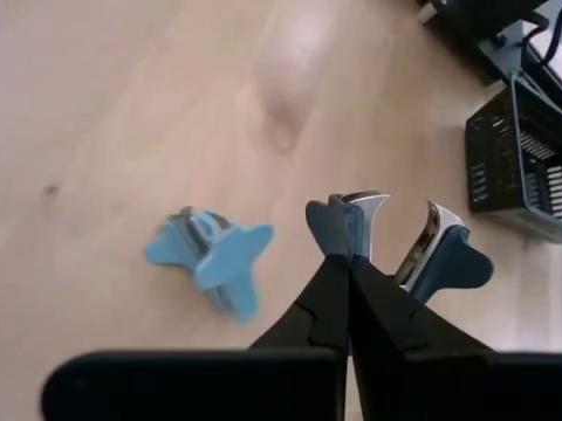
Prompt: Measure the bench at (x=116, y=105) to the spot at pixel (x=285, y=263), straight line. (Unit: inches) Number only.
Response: 4.4

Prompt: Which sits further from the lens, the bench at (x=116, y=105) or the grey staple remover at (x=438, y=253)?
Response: bench

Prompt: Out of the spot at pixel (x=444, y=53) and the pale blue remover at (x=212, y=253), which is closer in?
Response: pale blue remover at (x=212, y=253)

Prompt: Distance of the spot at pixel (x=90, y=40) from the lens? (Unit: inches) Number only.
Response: 7.2

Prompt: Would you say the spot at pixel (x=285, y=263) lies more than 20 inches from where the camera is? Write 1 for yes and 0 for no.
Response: 0

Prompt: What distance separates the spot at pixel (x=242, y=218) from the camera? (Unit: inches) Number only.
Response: 7.8

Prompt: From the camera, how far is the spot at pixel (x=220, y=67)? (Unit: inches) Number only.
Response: 8.4

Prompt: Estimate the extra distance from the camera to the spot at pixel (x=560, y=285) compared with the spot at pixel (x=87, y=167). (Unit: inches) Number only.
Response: 6.9

